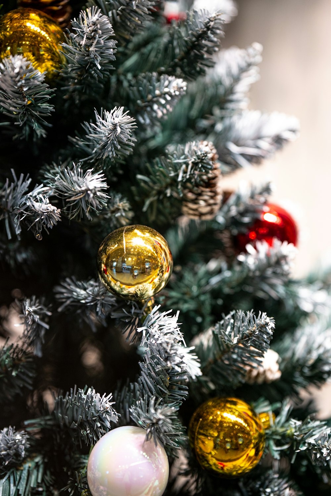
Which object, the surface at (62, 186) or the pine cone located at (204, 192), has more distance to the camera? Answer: pine cone located at (204, 192)
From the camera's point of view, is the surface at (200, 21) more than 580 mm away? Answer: no
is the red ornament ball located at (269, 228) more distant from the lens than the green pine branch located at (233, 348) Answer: yes
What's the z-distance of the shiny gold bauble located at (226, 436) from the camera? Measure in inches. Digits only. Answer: 14.9
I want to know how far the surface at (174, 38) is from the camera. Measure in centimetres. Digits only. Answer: 43.5
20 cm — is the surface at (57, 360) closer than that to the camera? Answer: no
